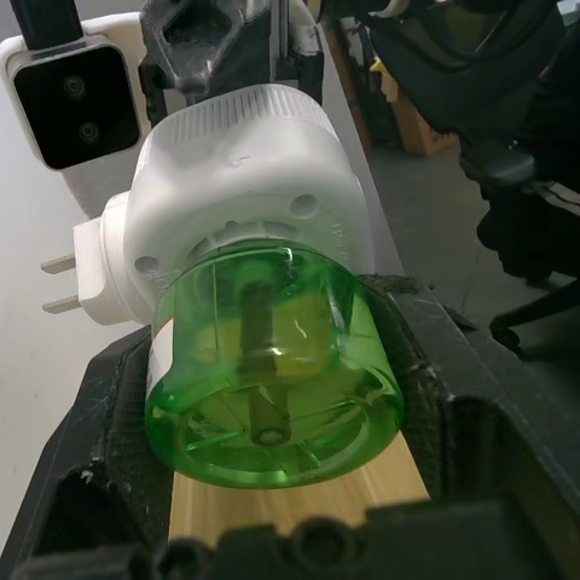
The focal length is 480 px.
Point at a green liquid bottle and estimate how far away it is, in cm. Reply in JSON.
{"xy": [273, 389], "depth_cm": 7.1}
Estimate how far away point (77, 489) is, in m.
0.06
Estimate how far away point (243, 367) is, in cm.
6.9
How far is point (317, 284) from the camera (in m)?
0.08
